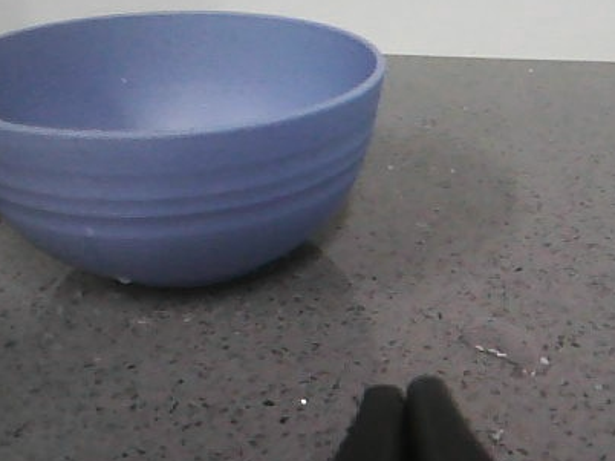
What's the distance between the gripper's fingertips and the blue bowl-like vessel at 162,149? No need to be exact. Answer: 5 in
